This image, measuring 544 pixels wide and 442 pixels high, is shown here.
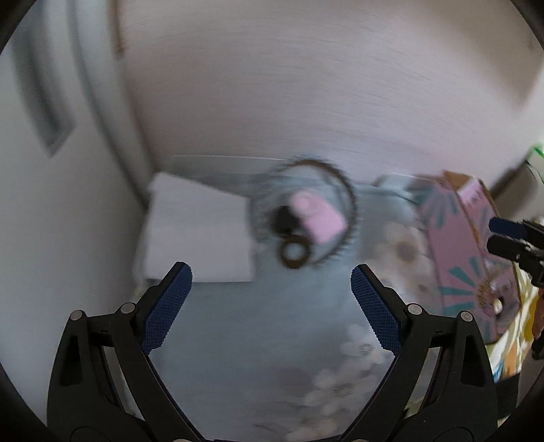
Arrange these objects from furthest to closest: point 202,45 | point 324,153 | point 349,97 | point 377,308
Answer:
point 324,153 → point 349,97 → point 202,45 → point 377,308

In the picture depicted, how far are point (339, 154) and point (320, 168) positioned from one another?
40 mm

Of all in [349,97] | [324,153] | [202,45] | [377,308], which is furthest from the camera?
[324,153]

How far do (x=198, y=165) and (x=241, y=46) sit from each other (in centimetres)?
20.6

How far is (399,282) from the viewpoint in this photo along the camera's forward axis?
0.242 meters

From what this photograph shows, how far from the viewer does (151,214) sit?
0.239m

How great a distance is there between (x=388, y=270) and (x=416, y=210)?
0.177 metres

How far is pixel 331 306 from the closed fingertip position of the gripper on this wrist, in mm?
137

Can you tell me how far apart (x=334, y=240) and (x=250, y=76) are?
235mm

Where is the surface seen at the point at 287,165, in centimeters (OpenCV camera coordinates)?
(2.8, -8.6, 32.4)

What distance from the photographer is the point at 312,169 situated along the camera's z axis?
327 mm

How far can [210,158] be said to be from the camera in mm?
316

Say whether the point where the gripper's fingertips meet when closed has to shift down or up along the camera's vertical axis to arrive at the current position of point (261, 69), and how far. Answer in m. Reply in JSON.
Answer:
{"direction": "up", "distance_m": 0.207}

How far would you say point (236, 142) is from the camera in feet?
0.967

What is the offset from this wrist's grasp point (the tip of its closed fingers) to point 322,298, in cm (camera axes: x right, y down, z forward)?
(6.3, 5.9, 9.8)

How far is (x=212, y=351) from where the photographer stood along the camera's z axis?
0.608 feet

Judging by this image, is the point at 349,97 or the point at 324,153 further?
the point at 324,153

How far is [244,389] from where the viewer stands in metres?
0.162

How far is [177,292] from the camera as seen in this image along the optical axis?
9.1 centimetres

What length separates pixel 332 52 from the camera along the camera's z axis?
6.63 inches

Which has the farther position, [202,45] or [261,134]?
[261,134]

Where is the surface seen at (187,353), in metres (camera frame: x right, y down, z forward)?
(-0.090, 0.146, 0.179)

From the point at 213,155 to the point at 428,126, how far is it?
1.171 feet

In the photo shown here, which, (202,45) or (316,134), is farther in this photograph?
(316,134)

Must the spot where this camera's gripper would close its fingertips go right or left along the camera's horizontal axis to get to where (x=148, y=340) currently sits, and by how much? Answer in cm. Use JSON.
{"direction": "left", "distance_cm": 4.6}

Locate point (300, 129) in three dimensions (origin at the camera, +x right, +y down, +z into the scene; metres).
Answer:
(0.044, -0.127, 0.274)

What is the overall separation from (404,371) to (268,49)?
0.876 feet
